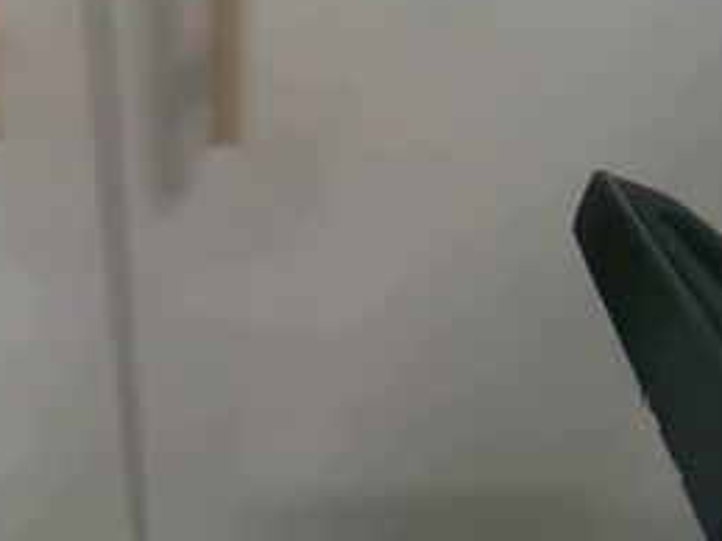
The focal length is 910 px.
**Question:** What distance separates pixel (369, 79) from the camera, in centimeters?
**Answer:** Pixel (369, 79) sits about 30.2 centimeters away.

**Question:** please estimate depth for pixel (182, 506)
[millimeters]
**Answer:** Its depth is about 464 millimeters.

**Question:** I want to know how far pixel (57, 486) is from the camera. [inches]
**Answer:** About 17.2 inches.

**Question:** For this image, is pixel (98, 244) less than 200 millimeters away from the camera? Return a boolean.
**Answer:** false

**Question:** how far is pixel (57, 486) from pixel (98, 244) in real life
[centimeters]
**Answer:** Straight line: 16.8 centimeters.

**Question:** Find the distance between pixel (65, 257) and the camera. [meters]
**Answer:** Roughly 0.334 meters from the viewpoint.

